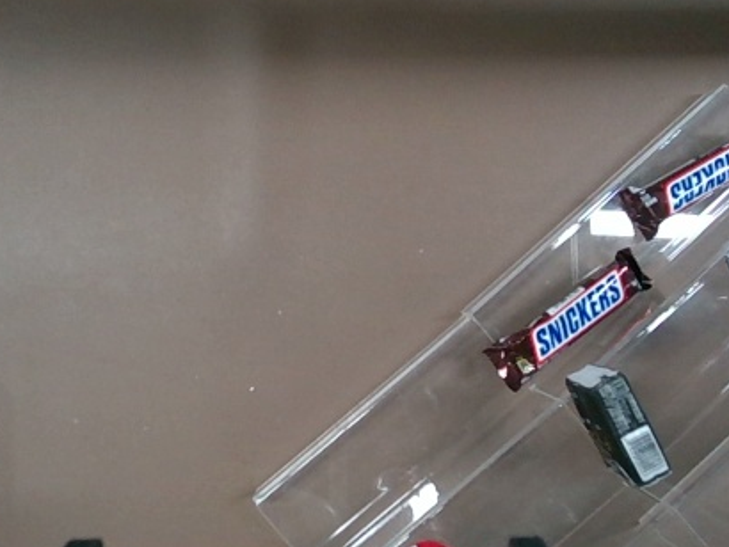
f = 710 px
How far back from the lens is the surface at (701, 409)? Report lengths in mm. 585
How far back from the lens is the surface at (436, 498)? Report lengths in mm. 571
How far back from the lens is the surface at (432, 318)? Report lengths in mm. 595
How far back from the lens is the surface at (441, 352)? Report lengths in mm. 587
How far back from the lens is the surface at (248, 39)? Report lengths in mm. 604
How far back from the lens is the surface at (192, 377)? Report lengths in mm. 581
